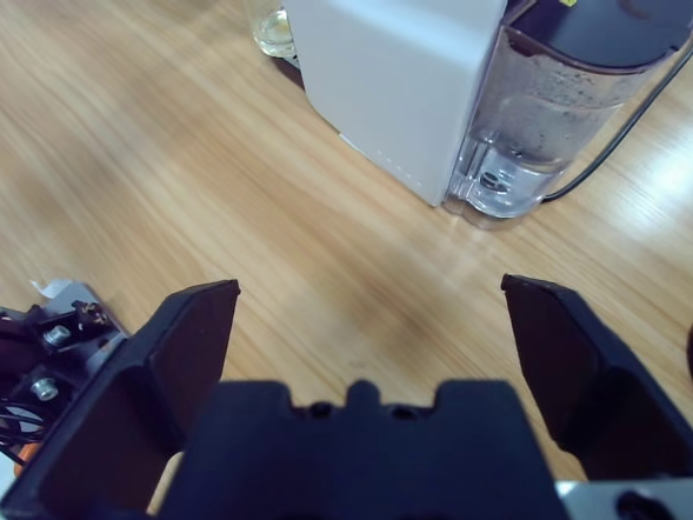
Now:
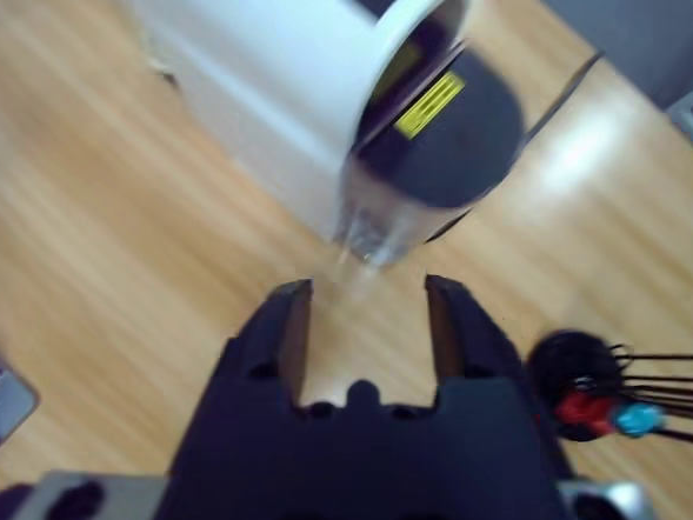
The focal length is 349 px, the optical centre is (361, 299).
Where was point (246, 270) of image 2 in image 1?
[351, 236]
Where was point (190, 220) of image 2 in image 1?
[297, 191]
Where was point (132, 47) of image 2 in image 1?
[249, 48]
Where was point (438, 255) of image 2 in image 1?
[564, 216]
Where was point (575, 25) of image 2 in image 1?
hidden
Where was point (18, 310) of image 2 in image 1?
[138, 275]
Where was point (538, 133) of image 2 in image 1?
[666, 89]
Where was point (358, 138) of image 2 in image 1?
[507, 11]
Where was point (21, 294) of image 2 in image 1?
[143, 261]
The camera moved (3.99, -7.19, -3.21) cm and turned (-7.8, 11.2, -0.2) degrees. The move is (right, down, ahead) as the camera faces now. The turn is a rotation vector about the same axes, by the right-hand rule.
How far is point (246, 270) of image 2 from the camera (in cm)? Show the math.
Match in image 1: (351, 236)
Lens distortion: small
With the camera's turn undone = (351, 236) rotated by (7.8, -11.2, 0.2) degrees = (280, 183)
Parallax in y = 183 - 270 = -87 px
Pixels from centre = 183 - 299 = -116 px
Depth = (focal length * move down - pixels from centre * move ahead) / parallax = (349 * (-7.19) - (-116) * (-3.21)) / (-87) = (-2509.31 - 372.36) / (-87) = -2881.67 / (-87) = 33.1 cm
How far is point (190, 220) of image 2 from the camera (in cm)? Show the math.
Match in image 1: (297, 191)
Lens distortion: small
With the camera's turn undone = (297, 191) rotated by (7.8, -11.2, 0.2) degrees = (217, 127)
Parallax in y = 127 - 220 = -93 px
Pixels from centre = 127 - 299 = -172 px
Depth = (focal length * move down - pixels from centre * move ahead) / parallax = (349 * (-7.19) - (-172) * (-3.21)) / (-93) = (-2509.31 - 552.12) / (-93) = -3061.43 / (-93) = 32.9 cm
